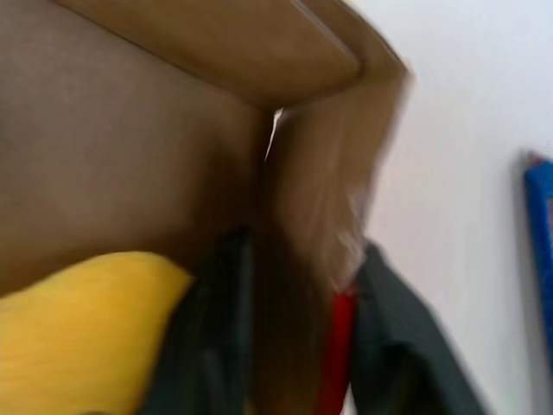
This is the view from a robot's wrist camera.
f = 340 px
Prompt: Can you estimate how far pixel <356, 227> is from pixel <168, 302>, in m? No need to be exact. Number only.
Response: 0.04

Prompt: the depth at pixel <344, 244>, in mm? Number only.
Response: 66

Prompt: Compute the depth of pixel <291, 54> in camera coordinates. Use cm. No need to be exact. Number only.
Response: 8

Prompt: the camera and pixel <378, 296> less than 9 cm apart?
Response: yes

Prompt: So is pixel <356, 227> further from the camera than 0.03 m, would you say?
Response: yes

